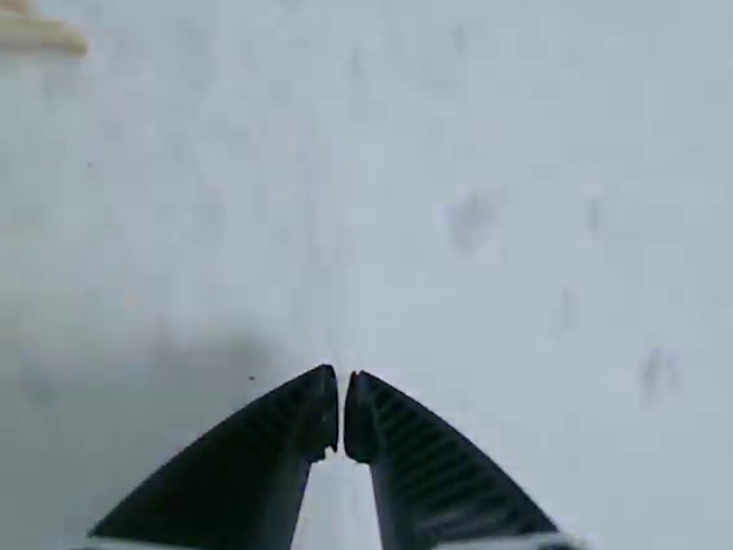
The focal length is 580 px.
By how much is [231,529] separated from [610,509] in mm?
162

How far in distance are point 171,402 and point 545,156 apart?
14.9cm

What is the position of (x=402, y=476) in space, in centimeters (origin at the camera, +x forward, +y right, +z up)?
(9.8, 0.6, -3.4)

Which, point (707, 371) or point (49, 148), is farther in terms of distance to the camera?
point (707, 371)

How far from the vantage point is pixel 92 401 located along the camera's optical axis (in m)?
0.15

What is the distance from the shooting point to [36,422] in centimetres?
14.1

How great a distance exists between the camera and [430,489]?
0.09 meters

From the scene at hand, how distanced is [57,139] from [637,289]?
196 mm

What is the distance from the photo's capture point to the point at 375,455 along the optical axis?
108 mm

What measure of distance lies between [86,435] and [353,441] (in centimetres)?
6.9

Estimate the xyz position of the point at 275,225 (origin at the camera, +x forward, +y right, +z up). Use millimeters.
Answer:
(170, -26, 14)

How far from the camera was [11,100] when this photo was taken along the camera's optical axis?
0.492ft

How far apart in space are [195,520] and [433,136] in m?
0.14

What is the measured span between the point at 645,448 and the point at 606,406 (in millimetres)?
22

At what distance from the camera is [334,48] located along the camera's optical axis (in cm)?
18.5

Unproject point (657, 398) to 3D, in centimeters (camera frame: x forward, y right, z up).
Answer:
(21.5, 10.7, -4.6)

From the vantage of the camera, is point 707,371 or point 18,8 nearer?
point 18,8

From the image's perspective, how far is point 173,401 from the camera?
153mm

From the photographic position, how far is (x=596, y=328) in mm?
209

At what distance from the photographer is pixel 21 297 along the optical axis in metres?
0.14
